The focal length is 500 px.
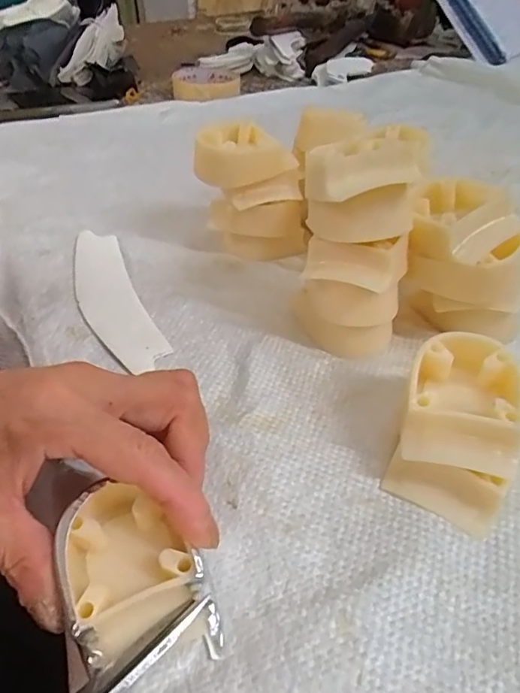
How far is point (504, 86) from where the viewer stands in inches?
25.09

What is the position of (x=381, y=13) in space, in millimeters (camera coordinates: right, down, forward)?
(211, -578, 869)

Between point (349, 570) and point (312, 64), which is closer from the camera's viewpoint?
point (349, 570)

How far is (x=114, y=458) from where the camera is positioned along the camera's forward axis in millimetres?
172

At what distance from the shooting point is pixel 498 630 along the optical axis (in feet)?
0.575

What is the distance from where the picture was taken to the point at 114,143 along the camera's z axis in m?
0.505

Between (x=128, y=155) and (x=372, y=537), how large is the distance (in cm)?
42.5

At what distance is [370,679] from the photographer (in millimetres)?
161

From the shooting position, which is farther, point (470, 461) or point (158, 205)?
point (158, 205)

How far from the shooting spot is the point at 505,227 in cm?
25.6

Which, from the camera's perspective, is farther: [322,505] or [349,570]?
[322,505]

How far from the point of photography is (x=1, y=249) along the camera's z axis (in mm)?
359

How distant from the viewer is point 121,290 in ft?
1.033

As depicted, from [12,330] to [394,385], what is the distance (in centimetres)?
22.6

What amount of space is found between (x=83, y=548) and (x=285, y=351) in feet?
0.464

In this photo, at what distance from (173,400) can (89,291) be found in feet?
0.509

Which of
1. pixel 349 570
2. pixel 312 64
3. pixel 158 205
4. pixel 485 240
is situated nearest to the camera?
pixel 349 570

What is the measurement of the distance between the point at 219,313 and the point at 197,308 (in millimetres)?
14

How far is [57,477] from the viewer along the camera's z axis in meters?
0.219

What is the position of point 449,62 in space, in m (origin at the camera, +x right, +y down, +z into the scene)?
(0.259, -0.386, 0.681)

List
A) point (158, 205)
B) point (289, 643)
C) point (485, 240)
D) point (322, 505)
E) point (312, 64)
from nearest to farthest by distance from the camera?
1. point (289, 643)
2. point (322, 505)
3. point (485, 240)
4. point (158, 205)
5. point (312, 64)

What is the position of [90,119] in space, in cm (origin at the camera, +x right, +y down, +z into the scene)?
(-18.6, -24.9, 54.8)

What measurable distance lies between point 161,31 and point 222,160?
2.414ft
